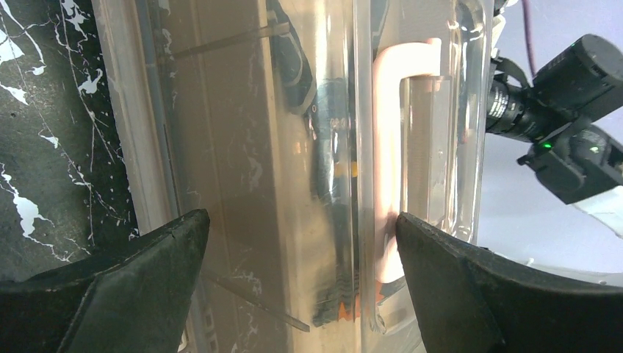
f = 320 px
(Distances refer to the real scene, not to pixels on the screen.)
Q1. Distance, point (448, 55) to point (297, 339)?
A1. Close to 6.4 inches.

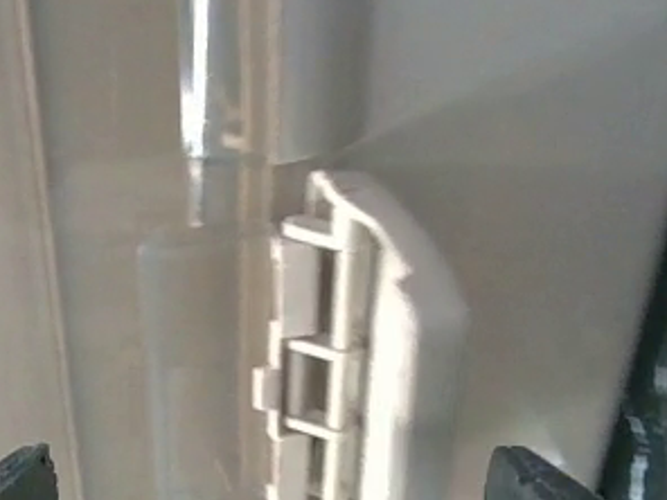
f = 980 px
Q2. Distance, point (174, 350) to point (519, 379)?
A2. Close to 3.5 inches.

